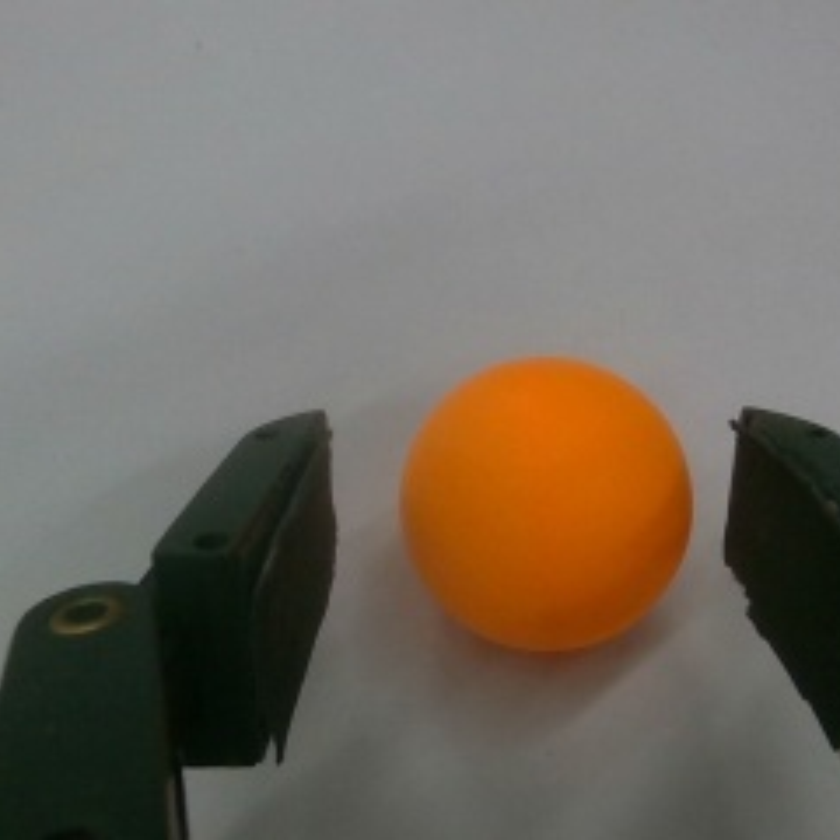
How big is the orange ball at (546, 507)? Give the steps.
Actual span ~ 3.9 cm
Edge pixels: (546, 358), (546, 652)
Span in pixels = 652 - 358 = 294 px
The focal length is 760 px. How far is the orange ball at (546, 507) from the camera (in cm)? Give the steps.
Depth = focal length * actual span / span in pixels = 760 * 3.9 / 294 = 10.1 cm
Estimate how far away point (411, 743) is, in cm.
10.9
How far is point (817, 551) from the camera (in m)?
0.077
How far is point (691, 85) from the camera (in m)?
0.200
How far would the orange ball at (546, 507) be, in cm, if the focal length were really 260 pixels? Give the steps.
Depth = focal length * actual span / span in pixels = 260 * 3.9 / 294 = 3.4 cm
